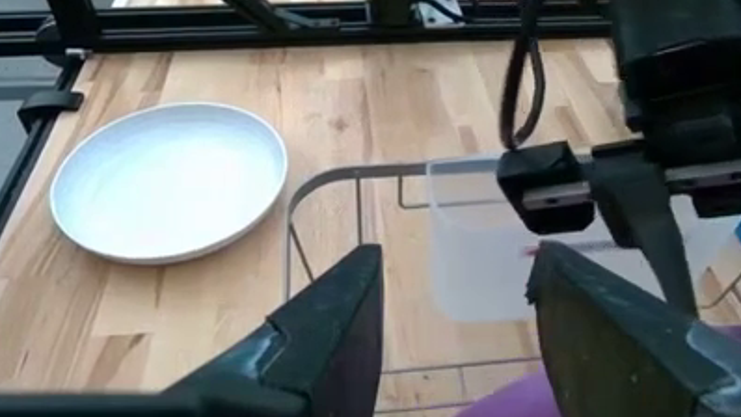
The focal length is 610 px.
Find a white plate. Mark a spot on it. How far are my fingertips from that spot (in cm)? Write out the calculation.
Where the fingertips would meet: pixel (459, 278), depth: about 10.9 cm
White plate: pixel (170, 181), depth: about 53.5 cm
Ahead = object depth - fingertip depth = 53.5 - 10.9 = 42.6 cm
Right of the fingertips: about -21.4 cm
Down from the fingertips: about -1.3 cm
Total distance = sqrt(ahead^2 + right^2 + down^2) = sqrt(42.6^2 + (-21.4)^2 + (-1.3)^2) = 47.7 cm
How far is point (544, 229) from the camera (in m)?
0.311
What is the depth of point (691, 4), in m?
0.229
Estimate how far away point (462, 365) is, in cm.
42.2
